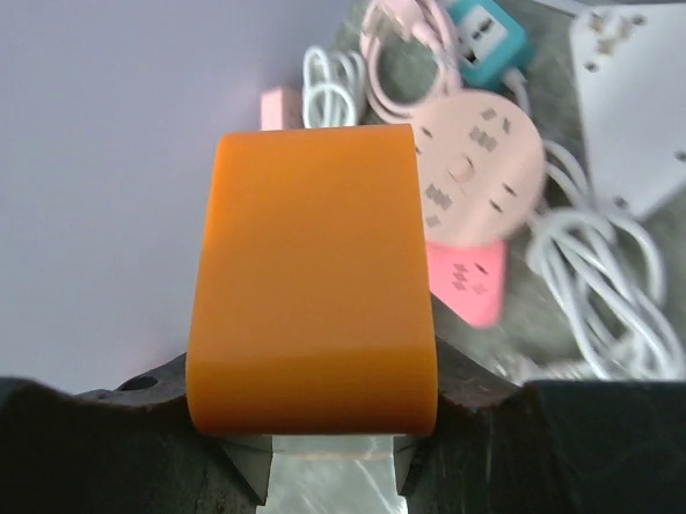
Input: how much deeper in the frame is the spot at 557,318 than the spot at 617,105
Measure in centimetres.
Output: 4.7 centimeters
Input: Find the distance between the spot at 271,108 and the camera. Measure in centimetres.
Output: 40.1 centimeters
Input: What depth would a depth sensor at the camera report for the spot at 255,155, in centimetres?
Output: 9.1 centimeters
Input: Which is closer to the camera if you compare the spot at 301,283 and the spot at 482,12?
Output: The spot at 301,283
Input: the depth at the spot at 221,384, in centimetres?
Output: 7.1 centimeters
